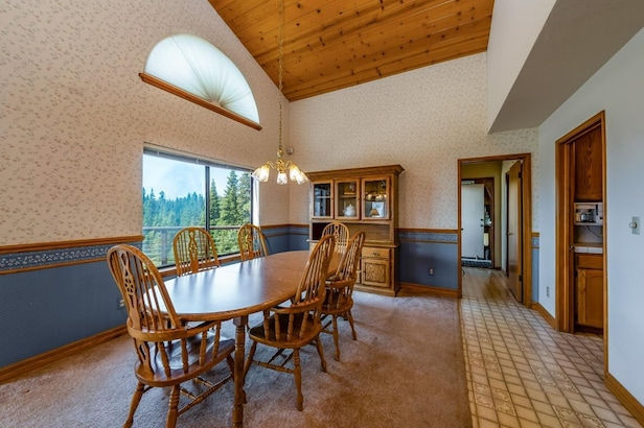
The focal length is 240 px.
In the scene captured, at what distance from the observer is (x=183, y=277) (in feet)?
6.01

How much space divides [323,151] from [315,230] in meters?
1.44

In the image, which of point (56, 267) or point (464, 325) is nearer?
point (56, 267)

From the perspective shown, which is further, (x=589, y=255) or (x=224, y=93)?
(x=224, y=93)

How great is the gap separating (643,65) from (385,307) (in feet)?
9.35

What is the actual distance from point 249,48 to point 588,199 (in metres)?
4.73

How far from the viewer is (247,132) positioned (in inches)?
149

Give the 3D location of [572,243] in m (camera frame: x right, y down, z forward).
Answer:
(2.48, 0.30, 2.33)

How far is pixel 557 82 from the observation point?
2.00 metres

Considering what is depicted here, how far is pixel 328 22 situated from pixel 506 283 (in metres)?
4.79

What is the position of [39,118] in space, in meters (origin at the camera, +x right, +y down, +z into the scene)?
(-2.21, -0.74, 1.93)

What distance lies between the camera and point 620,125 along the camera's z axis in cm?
158

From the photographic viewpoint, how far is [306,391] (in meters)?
1.59

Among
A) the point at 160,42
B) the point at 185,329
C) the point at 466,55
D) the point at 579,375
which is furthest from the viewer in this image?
the point at 466,55

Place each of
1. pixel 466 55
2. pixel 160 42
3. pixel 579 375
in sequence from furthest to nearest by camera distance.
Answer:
pixel 466 55, pixel 160 42, pixel 579 375

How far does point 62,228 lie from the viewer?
2.05m

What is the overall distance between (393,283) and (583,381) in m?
1.93

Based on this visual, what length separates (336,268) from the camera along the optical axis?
2.05 metres

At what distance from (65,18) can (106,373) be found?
2.87 m

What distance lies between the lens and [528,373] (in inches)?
69.6

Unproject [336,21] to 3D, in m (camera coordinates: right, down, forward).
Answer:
(0.18, -2.46, 3.09)

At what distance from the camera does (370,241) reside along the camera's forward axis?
11.9ft

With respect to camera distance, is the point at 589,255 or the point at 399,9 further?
the point at 399,9
